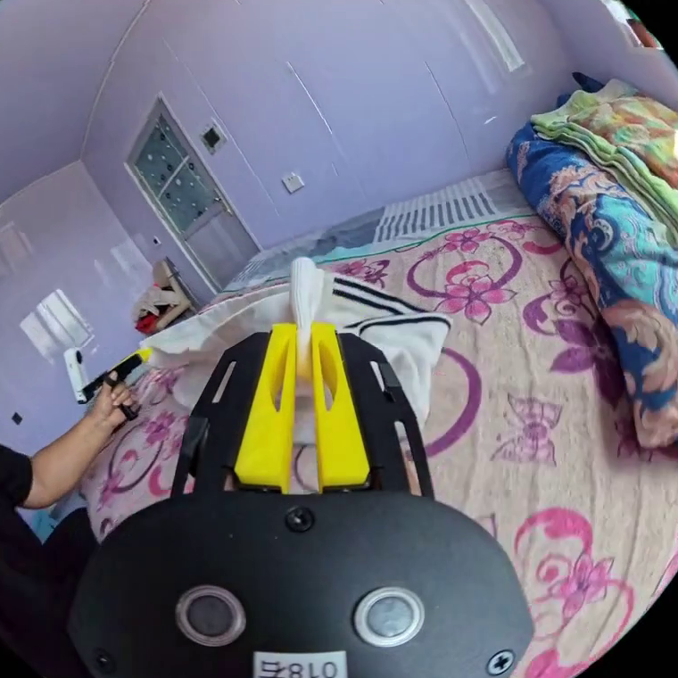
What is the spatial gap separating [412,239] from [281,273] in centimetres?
55.6

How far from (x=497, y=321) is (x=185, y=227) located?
214.6 cm

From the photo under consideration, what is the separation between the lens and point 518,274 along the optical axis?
0.374 meters

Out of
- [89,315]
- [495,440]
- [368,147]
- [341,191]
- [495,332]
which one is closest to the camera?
[495,440]

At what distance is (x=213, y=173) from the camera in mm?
1225

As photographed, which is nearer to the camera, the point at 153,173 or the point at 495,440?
the point at 495,440

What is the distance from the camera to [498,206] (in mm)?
606

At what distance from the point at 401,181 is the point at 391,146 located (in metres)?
0.164

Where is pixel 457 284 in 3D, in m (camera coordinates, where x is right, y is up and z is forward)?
(0.222, 0.099, 0.441)

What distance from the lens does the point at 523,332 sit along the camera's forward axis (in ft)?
0.980

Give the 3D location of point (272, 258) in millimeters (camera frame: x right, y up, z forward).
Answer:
(-345, 426, 1255)

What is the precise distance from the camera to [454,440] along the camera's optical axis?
249 millimetres

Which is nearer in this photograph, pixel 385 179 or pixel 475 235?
pixel 475 235

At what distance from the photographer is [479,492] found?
0.643 feet

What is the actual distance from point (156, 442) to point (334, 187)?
4.107ft

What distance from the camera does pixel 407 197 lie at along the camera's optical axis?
3.417 feet

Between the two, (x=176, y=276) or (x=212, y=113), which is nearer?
(x=212, y=113)

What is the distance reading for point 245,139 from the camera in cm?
102.8

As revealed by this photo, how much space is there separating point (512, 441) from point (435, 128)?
112.7cm

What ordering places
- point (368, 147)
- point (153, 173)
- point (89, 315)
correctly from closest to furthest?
point (368, 147) → point (153, 173) → point (89, 315)

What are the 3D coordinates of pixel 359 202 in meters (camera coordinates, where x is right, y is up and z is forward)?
(0.112, 0.661, 1.131)

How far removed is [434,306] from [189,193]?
1834mm

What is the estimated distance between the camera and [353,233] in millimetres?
955
